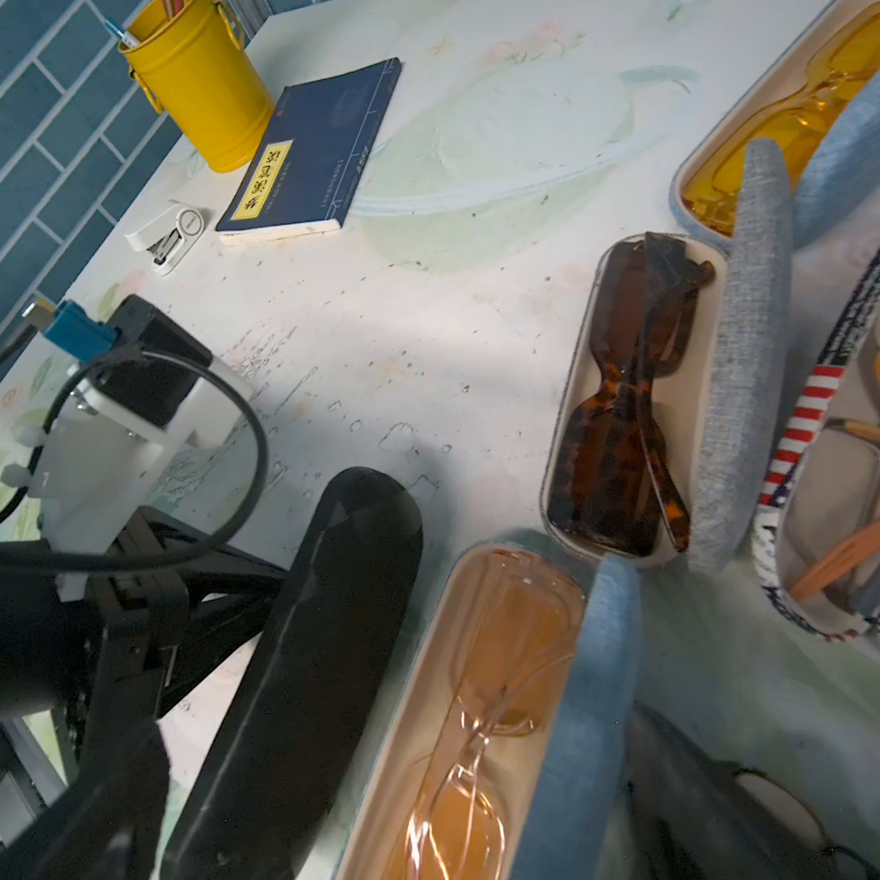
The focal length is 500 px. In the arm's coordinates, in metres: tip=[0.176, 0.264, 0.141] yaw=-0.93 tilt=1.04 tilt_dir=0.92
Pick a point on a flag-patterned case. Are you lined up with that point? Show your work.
Flag-patterned case: at (800, 429)
Where the gripper would land if lowered straight down: (520, 746)
Gap right in the picture ≈ 0.108 m
Gap up in the picture ≈ 0.086 m
Picture right, in the arm's axes = (cos(yaw), sin(yaw)) = (cos(-0.93), sin(-0.93)) = (0.598, -0.802)
Picture up, in the arm's axes = (-sin(yaw), cos(yaw)) = (0.802, 0.598)
Move = gap right × picture right + gap up × picture up = 0.108 × (0.598, -0.802) + 0.086 × (0.802, 0.598) = (0.134, -0.035) m
New position = tip + move = (0.176, 0.264) + (0.134, -0.035) = (0.310, 0.229) m
Length of the move = √(0.134² + (-0.035)²) = 0.138 m
Lined up (within 0.02 m)? 0.138 ≥ 0.02, so no
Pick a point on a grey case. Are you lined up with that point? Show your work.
Grey case: at (746, 336)
Where the gripper would land if lowered straight down: (520, 746)
Gap right in the picture ≈ 0.095 m
Gap up in the picture ≈ 0.104 m
Picture right, in the arm's axes = (cos(yaw), sin(yaw)) = (cos(-0.93), sin(-0.93)) = (0.598, -0.802)
Picture up, in the arm's axes = (-sin(yaw), cos(yaw)) = (0.802, 0.598)
Move = gap right × picture right + gap up × picture up = 0.095 × (0.598, -0.802) + 0.104 × (0.802, 0.598) = (0.140, -0.014) m
New position = tip + move = (0.176, 0.264) + (0.140, -0.014) = (0.316, 0.250) m
Length of the move = √(0.140² + (-0.014)²) = 0.141 m
Lined up (within 0.02 m)? 0.141 ≥ 0.02, so no
